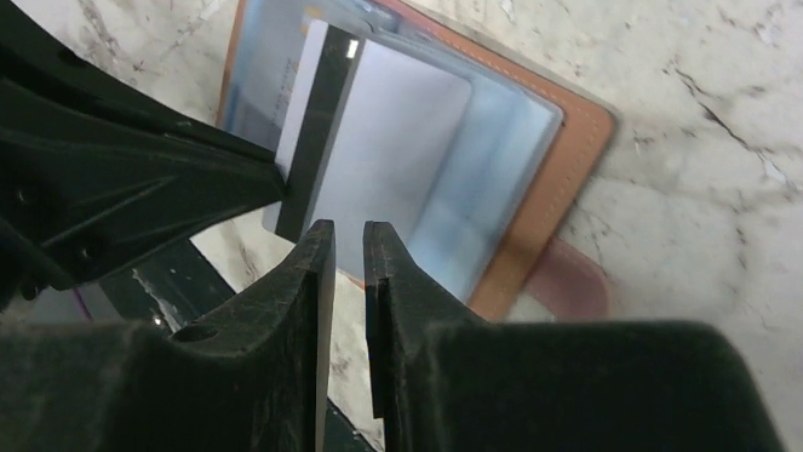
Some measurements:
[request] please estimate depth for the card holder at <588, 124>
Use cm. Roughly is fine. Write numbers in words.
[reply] fourteen centimetres
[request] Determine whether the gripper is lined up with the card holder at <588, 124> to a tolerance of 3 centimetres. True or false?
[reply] false
